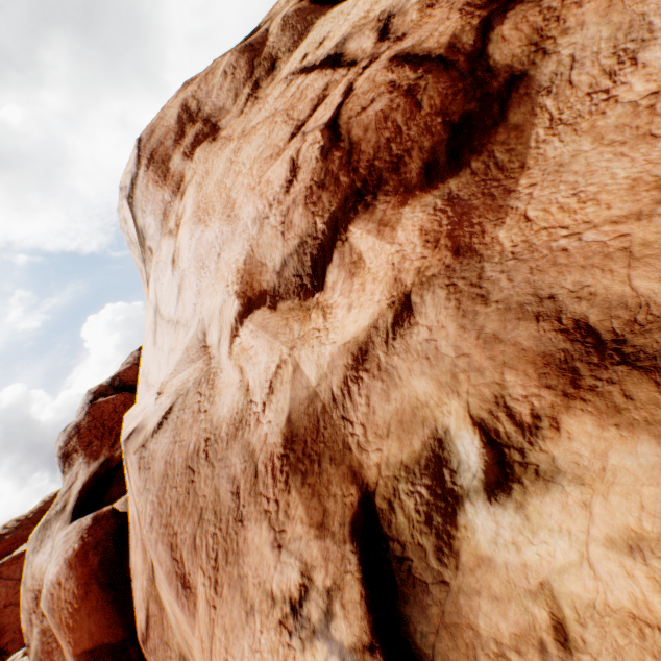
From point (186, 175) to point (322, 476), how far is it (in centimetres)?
706

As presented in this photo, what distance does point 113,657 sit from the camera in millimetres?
5424

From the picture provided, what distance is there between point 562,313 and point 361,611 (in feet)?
6.95

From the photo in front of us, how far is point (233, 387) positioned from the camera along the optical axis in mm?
3599

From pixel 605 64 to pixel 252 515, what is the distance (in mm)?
4473

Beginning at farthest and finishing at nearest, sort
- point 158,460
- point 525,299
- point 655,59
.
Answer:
point 158,460 > point 655,59 > point 525,299

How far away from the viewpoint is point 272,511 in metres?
2.70

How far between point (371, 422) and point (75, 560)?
713 centimetres

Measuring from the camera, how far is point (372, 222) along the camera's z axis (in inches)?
116

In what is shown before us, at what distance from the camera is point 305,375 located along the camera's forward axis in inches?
114

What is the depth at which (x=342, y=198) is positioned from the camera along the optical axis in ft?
10.7

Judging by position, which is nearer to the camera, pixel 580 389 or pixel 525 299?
pixel 580 389

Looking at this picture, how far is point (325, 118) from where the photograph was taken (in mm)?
3735

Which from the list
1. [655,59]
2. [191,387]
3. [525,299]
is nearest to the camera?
[525,299]

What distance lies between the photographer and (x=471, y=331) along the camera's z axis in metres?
1.89

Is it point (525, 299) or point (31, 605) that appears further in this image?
point (31, 605)

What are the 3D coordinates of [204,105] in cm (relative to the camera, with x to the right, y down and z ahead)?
(-297, -531, 790)

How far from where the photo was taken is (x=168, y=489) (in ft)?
11.8

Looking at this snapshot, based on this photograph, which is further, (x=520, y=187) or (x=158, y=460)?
(x=158, y=460)

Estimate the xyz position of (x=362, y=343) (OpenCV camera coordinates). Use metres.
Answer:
(0.23, 0.09, 2.39)

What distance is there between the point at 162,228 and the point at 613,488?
826cm

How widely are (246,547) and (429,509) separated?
5.28 ft

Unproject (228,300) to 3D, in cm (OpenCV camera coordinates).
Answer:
(-123, -36, 402)
